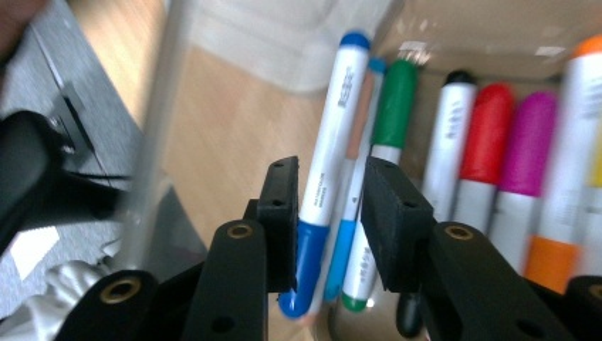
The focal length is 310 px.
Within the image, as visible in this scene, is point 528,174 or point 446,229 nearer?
point 446,229

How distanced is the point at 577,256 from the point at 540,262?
1.4 cm

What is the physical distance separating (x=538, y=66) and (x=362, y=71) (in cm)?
9.2

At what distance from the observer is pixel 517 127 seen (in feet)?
0.460

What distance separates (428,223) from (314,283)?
90 millimetres

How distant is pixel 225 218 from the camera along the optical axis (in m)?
0.218

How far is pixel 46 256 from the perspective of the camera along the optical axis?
129.8cm

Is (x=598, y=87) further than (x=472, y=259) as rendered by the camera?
Yes

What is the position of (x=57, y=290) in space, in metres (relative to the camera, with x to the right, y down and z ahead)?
(-0.228, 0.113, 0.288)

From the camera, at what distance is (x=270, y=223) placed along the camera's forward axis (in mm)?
75

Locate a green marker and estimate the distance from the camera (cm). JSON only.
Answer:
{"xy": [389, 107], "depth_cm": 16.1}

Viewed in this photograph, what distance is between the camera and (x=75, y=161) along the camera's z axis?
123.0cm

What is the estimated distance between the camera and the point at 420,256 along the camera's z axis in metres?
0.076

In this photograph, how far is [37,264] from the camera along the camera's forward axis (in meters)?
1.316

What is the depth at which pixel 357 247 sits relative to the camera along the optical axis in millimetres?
161

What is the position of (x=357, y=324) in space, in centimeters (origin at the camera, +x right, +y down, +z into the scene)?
(3.3, 9.1, 18.0)

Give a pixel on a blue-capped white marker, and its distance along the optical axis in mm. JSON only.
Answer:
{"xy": [337, 120], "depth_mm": 142}

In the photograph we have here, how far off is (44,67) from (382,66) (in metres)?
1.697

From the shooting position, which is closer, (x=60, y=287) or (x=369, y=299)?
(x=369, y=299)
